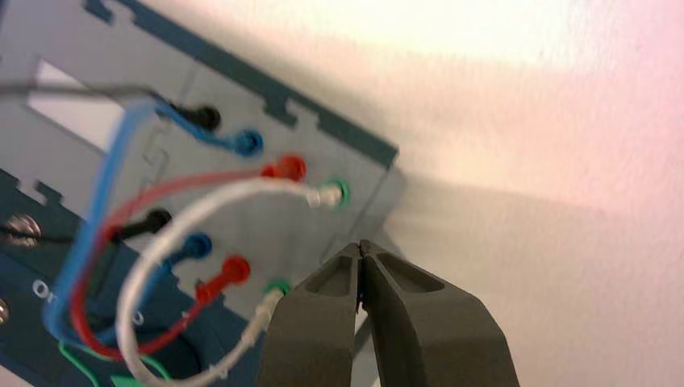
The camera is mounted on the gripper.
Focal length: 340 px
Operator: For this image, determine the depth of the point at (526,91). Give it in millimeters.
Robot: It's 215 millimeters away.
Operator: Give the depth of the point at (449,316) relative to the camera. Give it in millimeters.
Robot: The depth is 76 millimeters.
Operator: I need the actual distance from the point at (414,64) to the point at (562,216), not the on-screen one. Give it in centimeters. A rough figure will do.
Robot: That's roughly 14 centimeters.
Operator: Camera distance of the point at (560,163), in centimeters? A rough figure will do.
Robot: Around 22 centimeters.
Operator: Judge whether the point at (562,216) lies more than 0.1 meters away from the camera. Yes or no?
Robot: Yes
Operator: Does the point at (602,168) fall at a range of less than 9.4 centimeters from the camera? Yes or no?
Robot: No
